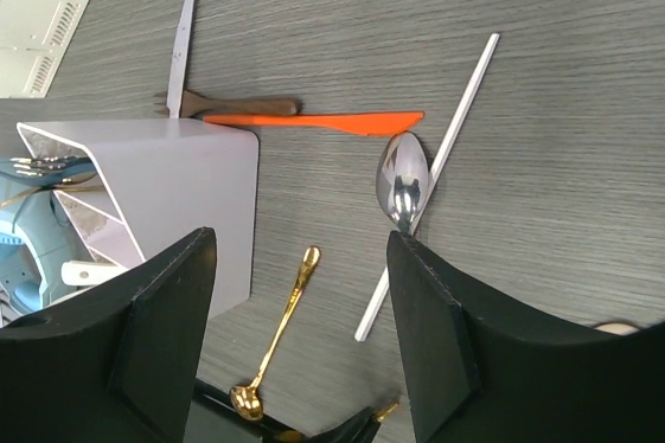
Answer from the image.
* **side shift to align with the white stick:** 88 millimetres to the right
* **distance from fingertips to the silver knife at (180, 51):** 286 millimetres
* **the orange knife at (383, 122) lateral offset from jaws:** 48 millimetres to the right
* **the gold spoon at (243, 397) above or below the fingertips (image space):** Below
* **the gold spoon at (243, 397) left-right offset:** 53 millimetres to the left
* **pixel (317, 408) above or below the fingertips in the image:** Below
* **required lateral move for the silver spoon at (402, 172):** Right
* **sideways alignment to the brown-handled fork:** 92 millimetres to the left
